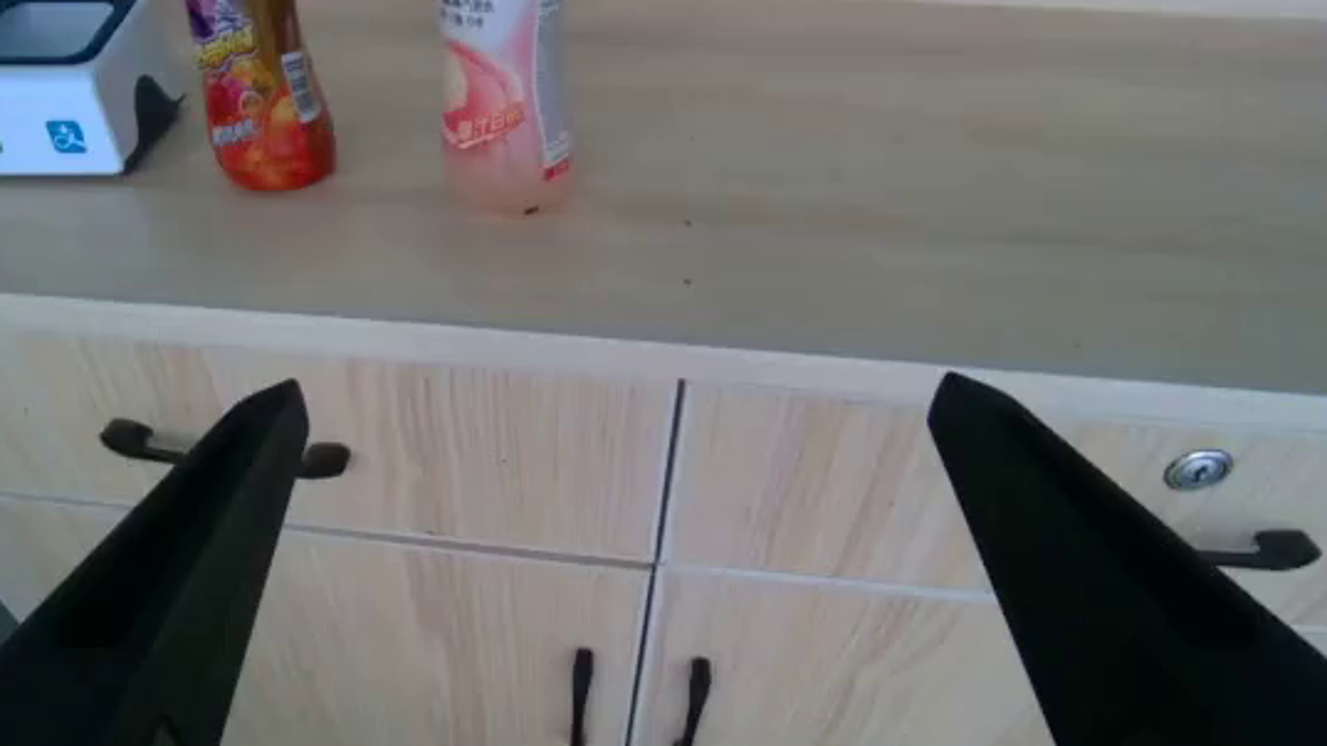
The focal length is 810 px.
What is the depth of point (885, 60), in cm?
56.8
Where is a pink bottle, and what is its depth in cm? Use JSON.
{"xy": [502, 97], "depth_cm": 36.6}
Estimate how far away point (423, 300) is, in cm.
37.6
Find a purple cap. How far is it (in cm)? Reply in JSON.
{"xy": [260, 92], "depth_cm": 39.9}
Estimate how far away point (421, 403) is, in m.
0.371
